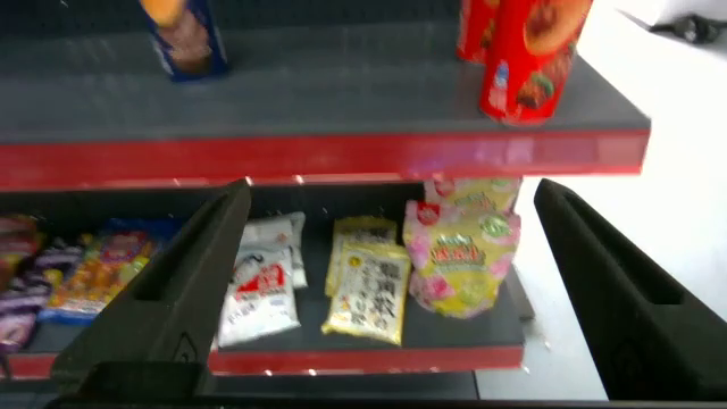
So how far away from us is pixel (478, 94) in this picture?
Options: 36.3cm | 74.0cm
36.3cm
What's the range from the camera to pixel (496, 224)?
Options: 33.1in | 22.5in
22.5in
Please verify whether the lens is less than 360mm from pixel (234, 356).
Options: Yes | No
No
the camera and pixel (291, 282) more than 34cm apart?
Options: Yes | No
Yes
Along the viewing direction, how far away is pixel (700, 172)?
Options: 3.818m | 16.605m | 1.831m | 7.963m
1.831m
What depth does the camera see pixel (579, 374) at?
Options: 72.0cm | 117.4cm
117.4cm
